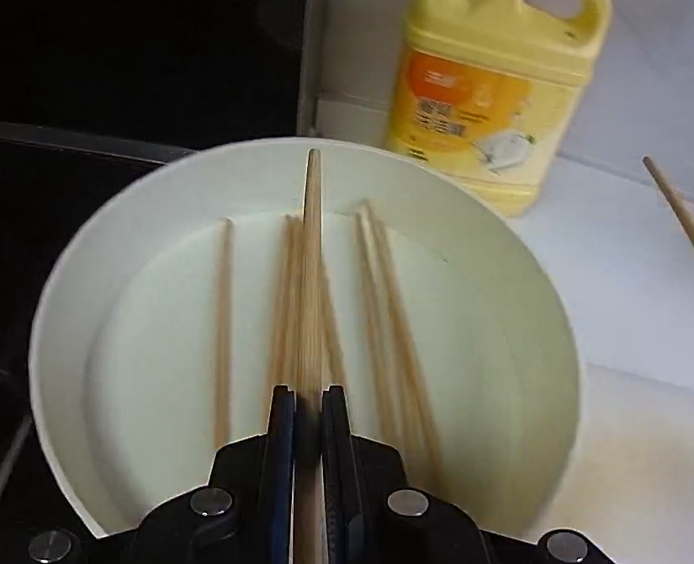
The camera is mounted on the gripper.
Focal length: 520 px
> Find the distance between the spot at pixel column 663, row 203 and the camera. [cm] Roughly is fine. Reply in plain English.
Around 46 centimeters.
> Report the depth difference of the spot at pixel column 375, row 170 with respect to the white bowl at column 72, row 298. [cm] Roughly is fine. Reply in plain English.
9 centimeters.
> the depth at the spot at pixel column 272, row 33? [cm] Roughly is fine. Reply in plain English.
33 centimeters from the camera.
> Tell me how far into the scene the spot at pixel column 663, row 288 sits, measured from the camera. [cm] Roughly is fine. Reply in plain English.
Roughly 42 centimeters from the viewpoint.
